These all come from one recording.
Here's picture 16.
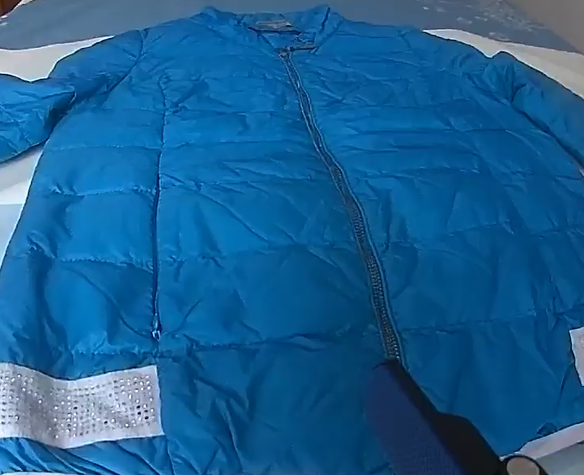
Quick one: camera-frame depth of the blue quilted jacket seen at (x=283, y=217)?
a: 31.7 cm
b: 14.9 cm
a
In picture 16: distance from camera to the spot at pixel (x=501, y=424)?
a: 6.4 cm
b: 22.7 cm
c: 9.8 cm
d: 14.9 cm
b
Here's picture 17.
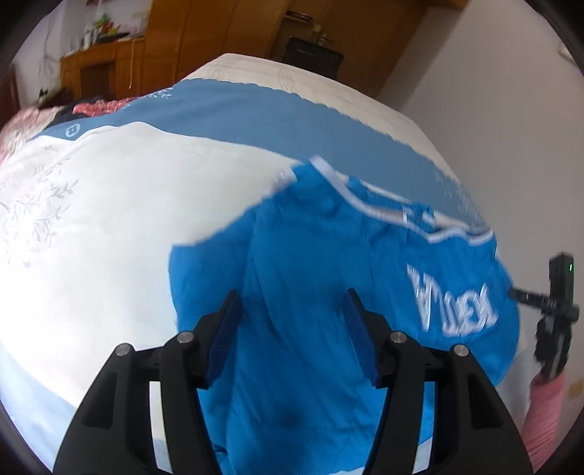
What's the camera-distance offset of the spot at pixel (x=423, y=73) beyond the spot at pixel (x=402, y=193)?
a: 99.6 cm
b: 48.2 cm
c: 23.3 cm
a
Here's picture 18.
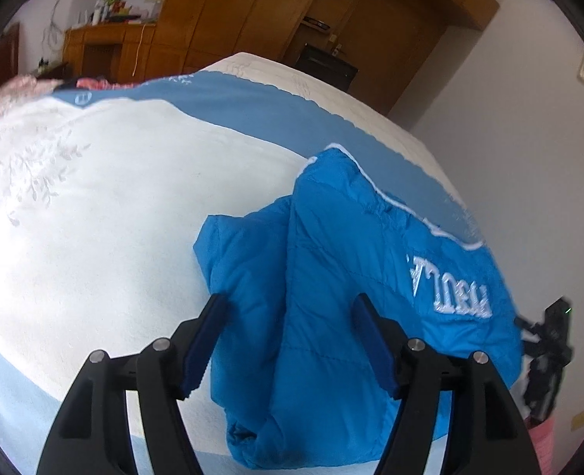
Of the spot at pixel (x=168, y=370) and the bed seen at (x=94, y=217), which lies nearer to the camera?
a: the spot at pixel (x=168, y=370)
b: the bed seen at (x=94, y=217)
a
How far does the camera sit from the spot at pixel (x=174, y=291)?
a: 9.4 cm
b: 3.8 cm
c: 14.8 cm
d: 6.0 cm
c
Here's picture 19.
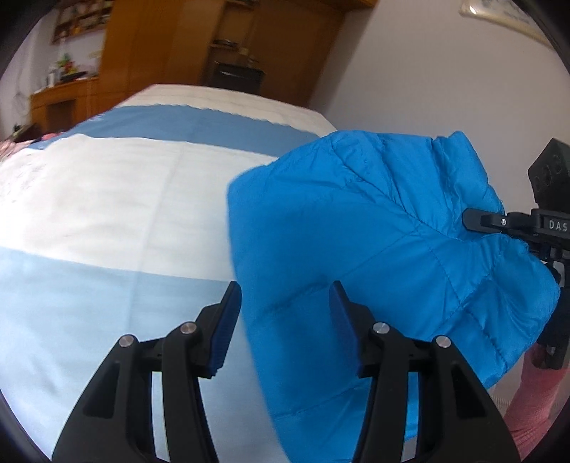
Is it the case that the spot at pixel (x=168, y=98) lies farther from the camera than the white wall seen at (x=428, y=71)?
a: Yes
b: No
b
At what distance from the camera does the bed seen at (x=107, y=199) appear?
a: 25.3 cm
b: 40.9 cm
a
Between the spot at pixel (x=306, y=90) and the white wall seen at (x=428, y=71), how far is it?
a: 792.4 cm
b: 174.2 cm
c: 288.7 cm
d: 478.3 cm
b
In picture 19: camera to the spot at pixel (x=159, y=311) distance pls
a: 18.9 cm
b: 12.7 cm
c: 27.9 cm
a
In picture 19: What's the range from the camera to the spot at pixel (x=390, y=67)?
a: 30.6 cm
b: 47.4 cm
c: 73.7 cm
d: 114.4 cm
d
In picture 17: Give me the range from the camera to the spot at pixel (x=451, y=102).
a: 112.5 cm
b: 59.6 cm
a
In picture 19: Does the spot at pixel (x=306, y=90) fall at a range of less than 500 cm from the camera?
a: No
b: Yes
b
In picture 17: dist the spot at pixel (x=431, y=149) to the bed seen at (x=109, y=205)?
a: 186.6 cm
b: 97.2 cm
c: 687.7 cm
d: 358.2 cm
b
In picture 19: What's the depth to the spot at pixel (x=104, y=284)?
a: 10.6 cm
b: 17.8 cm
b
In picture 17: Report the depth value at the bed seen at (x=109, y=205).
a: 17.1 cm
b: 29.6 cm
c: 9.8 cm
a
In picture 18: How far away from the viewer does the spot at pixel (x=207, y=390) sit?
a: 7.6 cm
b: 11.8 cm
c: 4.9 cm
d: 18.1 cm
b
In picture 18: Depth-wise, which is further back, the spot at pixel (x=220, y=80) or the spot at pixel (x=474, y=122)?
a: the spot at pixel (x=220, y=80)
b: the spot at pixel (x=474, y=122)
b
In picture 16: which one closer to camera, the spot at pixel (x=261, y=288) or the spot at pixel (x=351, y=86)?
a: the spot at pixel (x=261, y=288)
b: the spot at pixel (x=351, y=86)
a
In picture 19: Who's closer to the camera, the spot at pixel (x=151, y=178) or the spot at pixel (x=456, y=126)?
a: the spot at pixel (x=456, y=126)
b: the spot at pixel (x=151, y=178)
b
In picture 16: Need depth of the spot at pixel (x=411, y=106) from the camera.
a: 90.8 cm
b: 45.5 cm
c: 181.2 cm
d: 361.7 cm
b
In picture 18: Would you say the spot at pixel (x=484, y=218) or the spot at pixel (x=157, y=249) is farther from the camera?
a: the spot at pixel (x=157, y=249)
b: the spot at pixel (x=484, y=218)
b
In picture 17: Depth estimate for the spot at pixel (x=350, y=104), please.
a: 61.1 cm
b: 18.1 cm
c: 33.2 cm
a
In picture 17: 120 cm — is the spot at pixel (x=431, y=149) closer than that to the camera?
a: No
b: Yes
b
